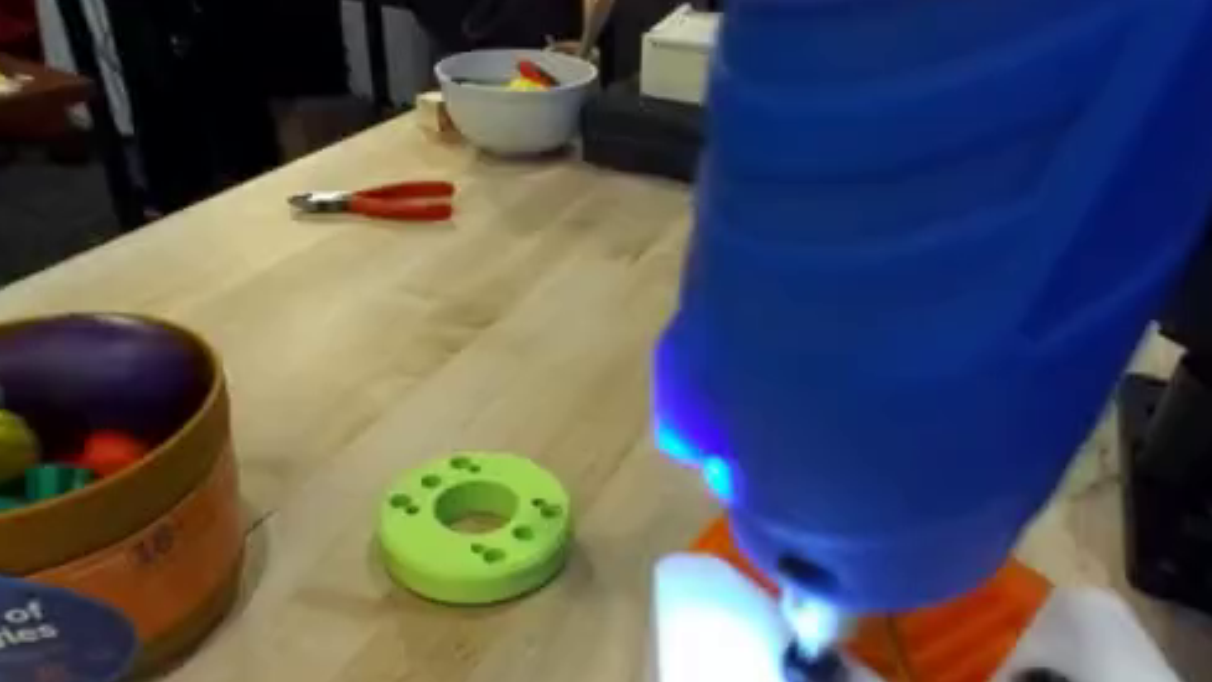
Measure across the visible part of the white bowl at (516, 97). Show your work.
Physical size ≈ 12.6 cm
Opposite edges: (444, 102), (583, 102)
Size in the image = 583 - 444 = 139 px
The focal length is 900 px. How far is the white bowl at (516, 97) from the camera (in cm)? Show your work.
Distance from the camera = focal length · physical size / size in the image = 900 · 12.6 / 139 = 81.6 cm
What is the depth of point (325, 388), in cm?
52.4
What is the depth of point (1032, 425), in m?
0.10
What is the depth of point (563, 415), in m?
0.51
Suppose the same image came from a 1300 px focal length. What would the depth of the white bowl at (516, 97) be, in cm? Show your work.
Distance from the camera = focal length · physical size / size in the image = 1300 · 12.6 / 139 = 117.8 cm
